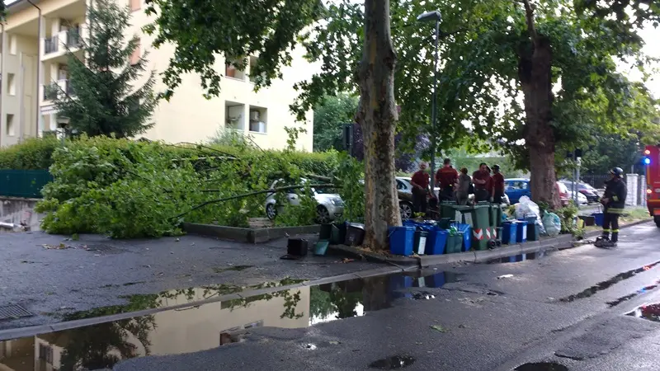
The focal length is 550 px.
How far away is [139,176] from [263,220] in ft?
12.8

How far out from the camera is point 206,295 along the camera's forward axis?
7.66m

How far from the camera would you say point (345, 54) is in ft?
48.8

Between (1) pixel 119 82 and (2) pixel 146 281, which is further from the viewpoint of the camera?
(1) pixel 119 82

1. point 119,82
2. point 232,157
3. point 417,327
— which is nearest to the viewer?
point 417,327

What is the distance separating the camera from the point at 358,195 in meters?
12.6

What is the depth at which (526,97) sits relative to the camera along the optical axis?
16656mm

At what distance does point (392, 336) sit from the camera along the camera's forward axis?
5859mm

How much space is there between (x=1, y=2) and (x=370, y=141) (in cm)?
651

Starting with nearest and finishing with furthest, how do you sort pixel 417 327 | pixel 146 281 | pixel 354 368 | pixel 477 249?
pixel 354 368 → pixel 417 327 → pixel 146 281 → pixel 477 249

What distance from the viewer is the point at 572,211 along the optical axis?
53.8 ft

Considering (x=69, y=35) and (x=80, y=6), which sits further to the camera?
(x=80, y=6)

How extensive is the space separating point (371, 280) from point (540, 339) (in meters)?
3.75

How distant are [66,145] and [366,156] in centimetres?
1039

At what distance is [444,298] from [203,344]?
364cm

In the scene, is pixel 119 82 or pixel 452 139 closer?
pixel 452 139

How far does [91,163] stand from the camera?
1494cm

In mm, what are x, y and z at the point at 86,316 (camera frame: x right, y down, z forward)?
(-2867, 1548, 6484)

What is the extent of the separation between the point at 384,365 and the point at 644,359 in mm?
2397

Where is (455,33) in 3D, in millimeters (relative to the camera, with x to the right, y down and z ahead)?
(4047, -4896, 17734)

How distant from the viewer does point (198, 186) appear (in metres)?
14.5

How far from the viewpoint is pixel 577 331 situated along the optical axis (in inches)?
238

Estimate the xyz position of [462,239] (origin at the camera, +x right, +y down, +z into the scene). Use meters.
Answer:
(2.78, 1.13, 11.56)
